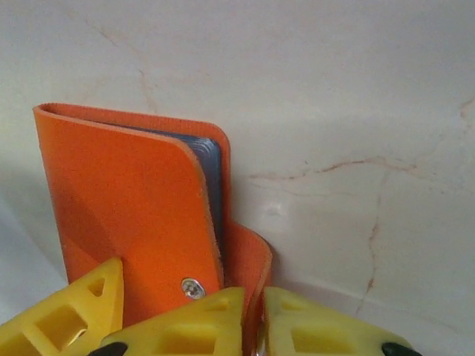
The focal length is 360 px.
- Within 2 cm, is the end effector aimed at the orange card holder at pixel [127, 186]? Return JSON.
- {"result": false}
